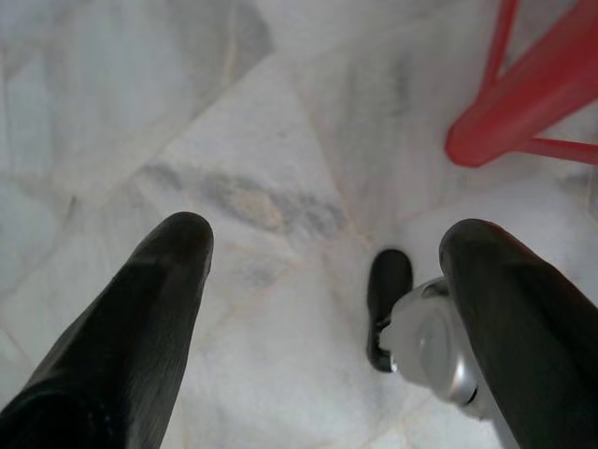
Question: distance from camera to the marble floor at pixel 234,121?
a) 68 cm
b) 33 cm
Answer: a

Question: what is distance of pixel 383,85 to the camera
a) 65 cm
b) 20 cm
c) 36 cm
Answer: a

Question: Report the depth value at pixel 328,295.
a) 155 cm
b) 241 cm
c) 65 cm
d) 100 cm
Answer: c

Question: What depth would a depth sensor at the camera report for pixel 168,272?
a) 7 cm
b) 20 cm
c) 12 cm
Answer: a

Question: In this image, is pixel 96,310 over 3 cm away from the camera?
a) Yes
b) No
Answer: a

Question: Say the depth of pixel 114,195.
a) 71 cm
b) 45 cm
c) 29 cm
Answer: a

